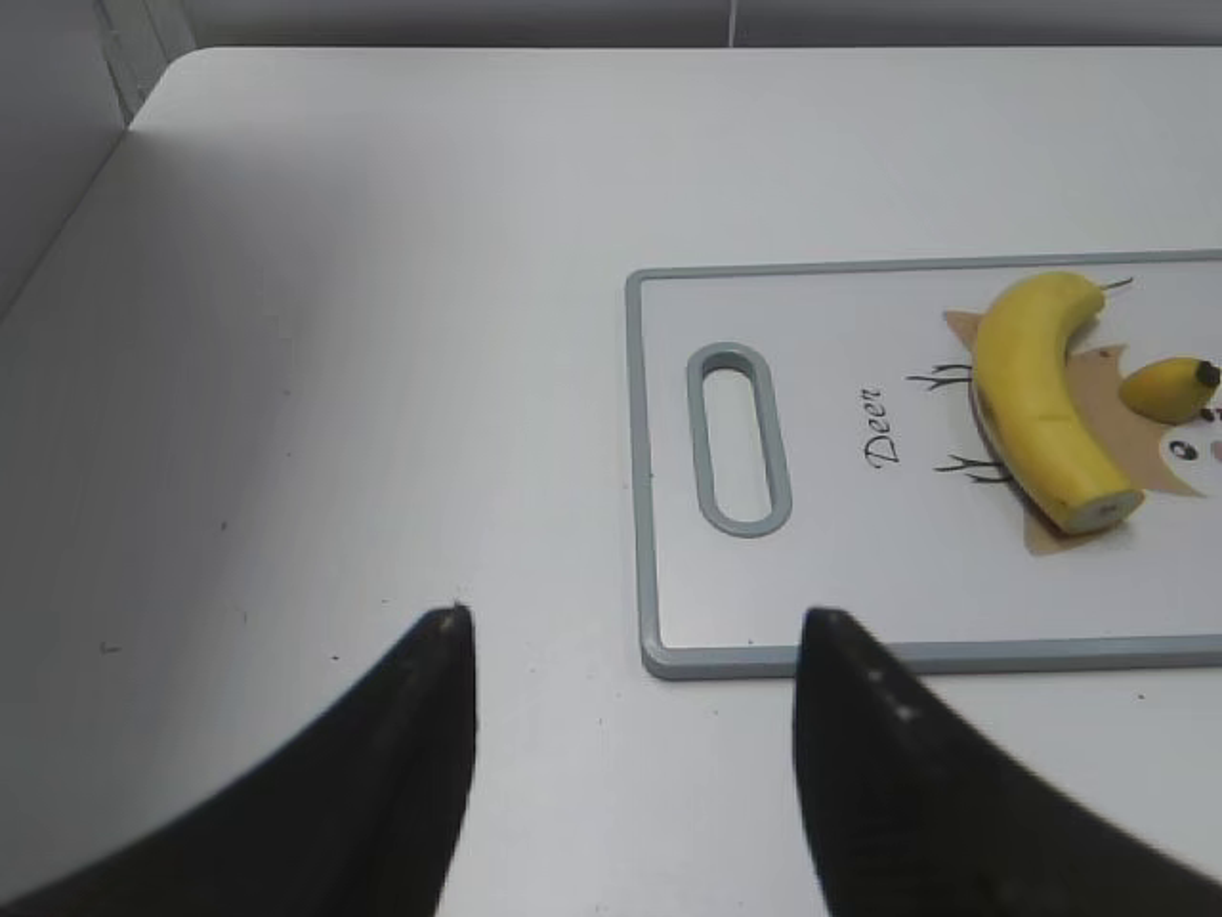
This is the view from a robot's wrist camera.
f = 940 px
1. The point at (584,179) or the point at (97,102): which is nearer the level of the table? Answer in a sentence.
Of the point at (584,179) and the point at (97,102), the point at (584,179) is lower.
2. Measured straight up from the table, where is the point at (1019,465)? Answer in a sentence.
The point at (1019,465) is 2.2 cm above the table.
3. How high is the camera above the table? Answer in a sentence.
The lens's height over the table is 33.5 cm.
